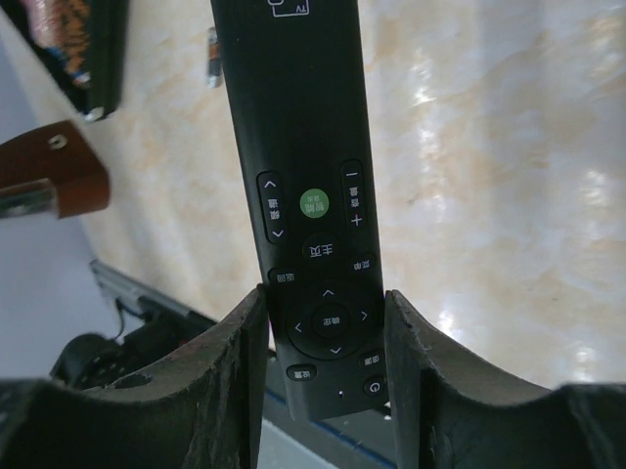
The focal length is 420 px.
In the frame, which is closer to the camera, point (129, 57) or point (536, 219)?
point (536, 219)

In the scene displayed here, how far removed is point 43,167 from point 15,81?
0.280 m

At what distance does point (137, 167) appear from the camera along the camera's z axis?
1.650 feet

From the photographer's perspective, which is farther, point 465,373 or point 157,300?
point 157,300

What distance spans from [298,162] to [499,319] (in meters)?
0.176

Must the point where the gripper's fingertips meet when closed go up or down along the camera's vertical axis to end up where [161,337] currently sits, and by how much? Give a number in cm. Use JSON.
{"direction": "down", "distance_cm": 12.0}

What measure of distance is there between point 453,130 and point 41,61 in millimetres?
457

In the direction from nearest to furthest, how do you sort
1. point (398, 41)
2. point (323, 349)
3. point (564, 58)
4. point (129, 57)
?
point (323, 349) → point (564, 58) → point (398, 41) → point (129, 57)

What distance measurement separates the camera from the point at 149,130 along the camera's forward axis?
44.4 centimetres

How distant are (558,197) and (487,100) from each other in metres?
0.056

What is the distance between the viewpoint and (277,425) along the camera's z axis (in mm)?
516

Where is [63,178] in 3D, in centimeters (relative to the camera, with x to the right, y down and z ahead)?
(-31.1, -7.0, 54.6)

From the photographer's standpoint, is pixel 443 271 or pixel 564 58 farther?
pixel 443 271

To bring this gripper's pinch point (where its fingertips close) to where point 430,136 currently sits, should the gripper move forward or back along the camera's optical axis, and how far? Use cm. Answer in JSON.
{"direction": "forward", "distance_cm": 7.3}

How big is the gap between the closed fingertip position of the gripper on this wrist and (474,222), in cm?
11.5

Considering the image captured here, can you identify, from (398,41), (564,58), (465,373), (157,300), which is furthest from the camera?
(157,300)

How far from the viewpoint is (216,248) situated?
0.447m

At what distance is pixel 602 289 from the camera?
19.1cm

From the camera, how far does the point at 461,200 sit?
0.737 feet

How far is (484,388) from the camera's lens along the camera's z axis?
0.216 feet

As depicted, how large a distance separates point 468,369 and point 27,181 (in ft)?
1.940

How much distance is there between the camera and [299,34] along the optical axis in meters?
0.113

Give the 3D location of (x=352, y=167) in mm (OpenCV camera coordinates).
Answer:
(12, -20, 124)

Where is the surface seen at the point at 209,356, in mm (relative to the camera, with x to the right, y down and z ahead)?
(-21, 25, 87)

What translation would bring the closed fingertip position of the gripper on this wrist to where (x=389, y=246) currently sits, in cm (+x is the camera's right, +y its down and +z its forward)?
(4.5, -1.3, 12.7)

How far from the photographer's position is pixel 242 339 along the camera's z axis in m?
0.099

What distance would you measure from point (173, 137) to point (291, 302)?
0.326 m
